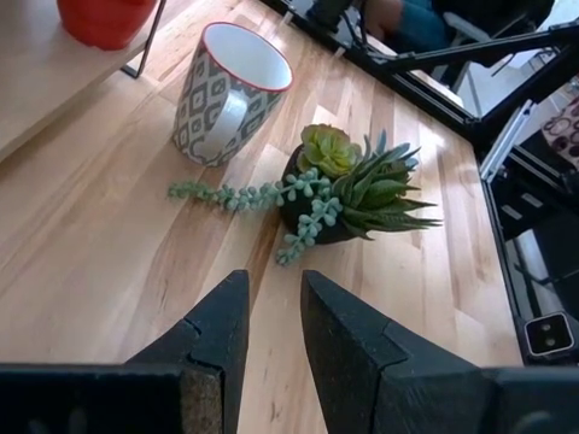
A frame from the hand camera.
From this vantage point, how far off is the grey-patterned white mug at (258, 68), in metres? Estimated at 0.35m.
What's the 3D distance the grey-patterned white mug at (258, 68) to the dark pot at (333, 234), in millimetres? Looks like 163mm.
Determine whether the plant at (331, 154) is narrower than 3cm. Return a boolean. false
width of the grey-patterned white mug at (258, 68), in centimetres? About 8cm across.
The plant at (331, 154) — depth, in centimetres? Somewhere near 34cm.
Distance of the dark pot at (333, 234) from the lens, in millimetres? Looks like 336mm.
